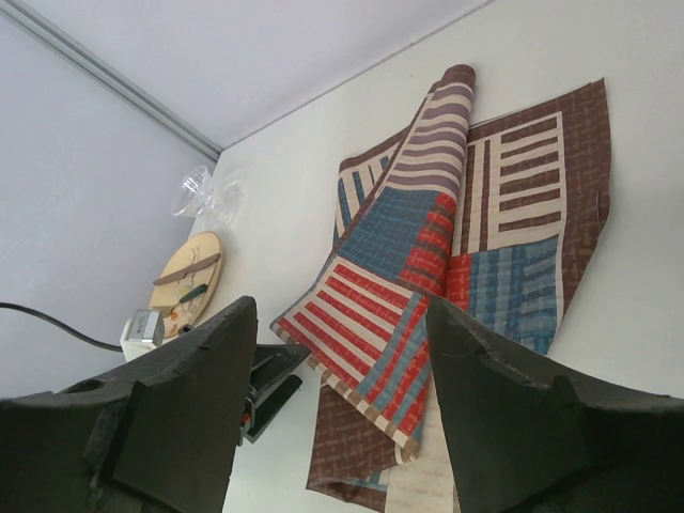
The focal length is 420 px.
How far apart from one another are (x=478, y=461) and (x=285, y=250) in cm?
52.4

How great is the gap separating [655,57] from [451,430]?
0.418 metres

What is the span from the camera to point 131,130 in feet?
2.825

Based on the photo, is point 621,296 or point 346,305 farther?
point 346,305

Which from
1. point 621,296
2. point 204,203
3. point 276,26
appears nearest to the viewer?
point 621,296

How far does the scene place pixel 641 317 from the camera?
0.286 m

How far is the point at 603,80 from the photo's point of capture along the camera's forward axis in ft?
1.272

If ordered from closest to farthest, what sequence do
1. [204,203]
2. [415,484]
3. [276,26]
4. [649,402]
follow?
[649,402]
[415,484]
[276,26]
[204,203]

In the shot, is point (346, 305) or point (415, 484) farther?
point (346, 305)

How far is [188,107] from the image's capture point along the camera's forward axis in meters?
0.885

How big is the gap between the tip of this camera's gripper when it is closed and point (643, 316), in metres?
0.249

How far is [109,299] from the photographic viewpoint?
77.3 cm

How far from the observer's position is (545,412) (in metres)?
0.063

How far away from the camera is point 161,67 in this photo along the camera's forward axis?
80.1 cm

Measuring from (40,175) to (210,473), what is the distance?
823 mm

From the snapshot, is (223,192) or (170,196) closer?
(223,192)

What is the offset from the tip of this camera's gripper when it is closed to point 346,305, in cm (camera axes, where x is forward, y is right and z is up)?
(30.4, 0.3, -3.6)

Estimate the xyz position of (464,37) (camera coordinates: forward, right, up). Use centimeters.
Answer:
(55.9, 16.1, 29.5)

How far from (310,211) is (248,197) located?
19.8 cm

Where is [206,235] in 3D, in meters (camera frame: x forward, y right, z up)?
(0.744, -0.247, 0.037)

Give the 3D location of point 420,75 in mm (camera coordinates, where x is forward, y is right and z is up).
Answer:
(587, 106, 256)

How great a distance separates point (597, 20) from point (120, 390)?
537mm

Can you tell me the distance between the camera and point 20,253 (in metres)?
0.682

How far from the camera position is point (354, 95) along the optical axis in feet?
2.230

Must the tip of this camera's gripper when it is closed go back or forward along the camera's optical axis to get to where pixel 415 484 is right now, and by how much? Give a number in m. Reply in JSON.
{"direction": "forward", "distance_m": 0.178}

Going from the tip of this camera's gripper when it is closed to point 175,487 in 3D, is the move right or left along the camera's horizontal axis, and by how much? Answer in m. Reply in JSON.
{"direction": "left", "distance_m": 0.030}

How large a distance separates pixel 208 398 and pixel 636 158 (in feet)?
1.244
